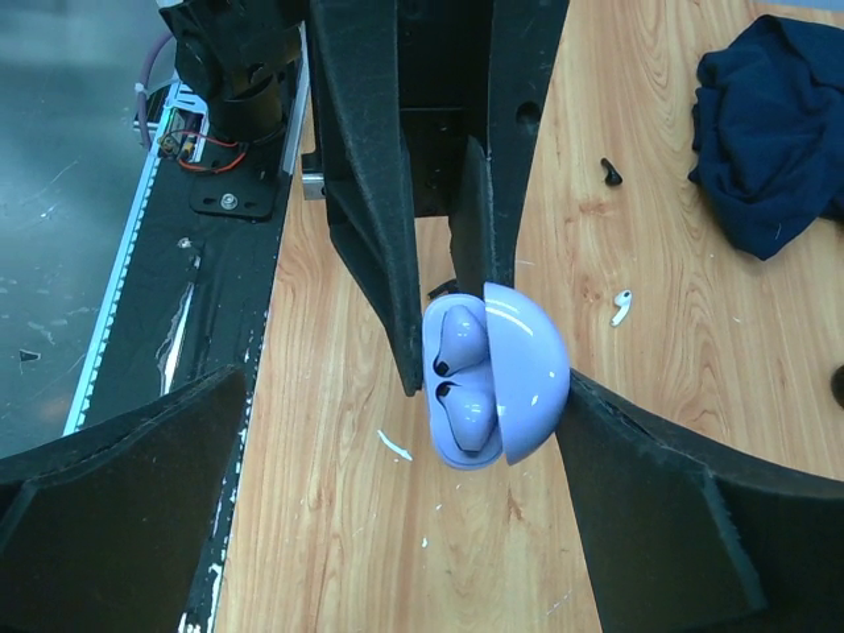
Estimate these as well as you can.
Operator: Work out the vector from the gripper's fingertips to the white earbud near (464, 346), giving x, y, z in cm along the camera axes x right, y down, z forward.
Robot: (1.8, -1.1, -1.6)
